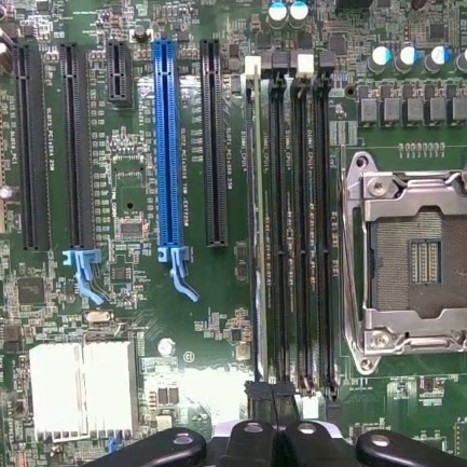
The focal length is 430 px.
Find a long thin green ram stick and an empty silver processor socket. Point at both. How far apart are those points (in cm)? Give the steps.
Long thin green ram stick: pixel (257, 216), depth: about 18.7 cm
Empty silver processor socket: pixel (429, 262), depth: about 19.6 cm
Gap in the image plane: about 8.3 cm
Depth gap = 19.6 - 18.7 = 0.9 cm
Straight-line distance = sqrt(gap in the image plane^2 + depth gap^2) = sqrt(8.3^2 + 0.9^2) = 8.3 cm
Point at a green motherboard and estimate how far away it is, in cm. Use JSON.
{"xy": [191, 357], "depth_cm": 19.9}
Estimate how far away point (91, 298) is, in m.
0.180
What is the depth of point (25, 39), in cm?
19.1
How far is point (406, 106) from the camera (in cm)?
19.2
